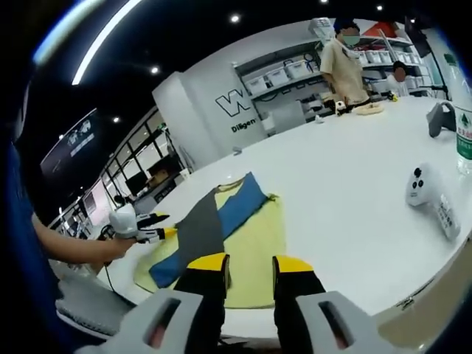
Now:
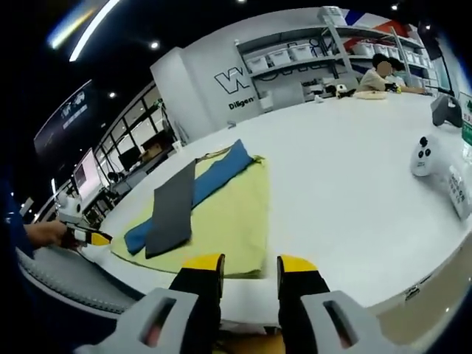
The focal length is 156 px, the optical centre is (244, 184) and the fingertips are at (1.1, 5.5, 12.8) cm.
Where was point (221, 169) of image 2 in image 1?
[237, 206]
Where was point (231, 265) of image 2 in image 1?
[255, 298]
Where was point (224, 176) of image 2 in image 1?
[242, 214]
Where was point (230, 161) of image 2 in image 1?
[244, 197]
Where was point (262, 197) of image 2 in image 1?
[279, 236]
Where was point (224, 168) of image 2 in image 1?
[240, 205]
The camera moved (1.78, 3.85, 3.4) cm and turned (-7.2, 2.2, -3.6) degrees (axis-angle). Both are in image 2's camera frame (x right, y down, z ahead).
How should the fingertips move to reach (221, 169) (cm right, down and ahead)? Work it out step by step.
Same point in image 1: (237, 206)
Lens distortion: small
With the camera's turn undone = (237, 206) rotated by (7.2, -2.2, 3.6) degrees = (230, 186)
Parallax in y = 186 − 169 = 17 px
Pixels from centre = 186 − 184 = 2 px
Depth = (focal length × move down − pixels from centre × move ahead) / parallax = (156 × 3.85 − 2 × 3.4) / 17 = (600.6 − 6.8) / 17 = 593.8 / 17 = 34.9 cm
Right of the camera = (x − centre x) × depth / focal length = (221 − 244) × 34.9 / 156 = -5.1 cm
Down from the camera = (y − centre y) × depth / focal length = (169 − 184) × 34.9 / 156 = -3.4 cm
Offset = (right, down, depth) − fingertips = (-5.1, -3.4, 34.9) − (1.1, 5.5, 12.8) = (-6.2, -8.9, 22.1) cm
Would closing now pinch that exact spot? no
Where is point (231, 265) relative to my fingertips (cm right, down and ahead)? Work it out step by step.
Same point in image 1: (255, 298)
Lens distortion: too large to triangulate
Depth by eye ≈ 13.6 cm
Right of the camera ≈ -1.3 cm
Down from the camera ≈ 7.8 cm
Offset = (right, down, depth) − fingertips = (-1.3, 7.8, 13.6) − (1.1, 5.5, 12.8) = (-2.4, 2.3, 0.8) cm
Would closing now pinch that exact spot? no
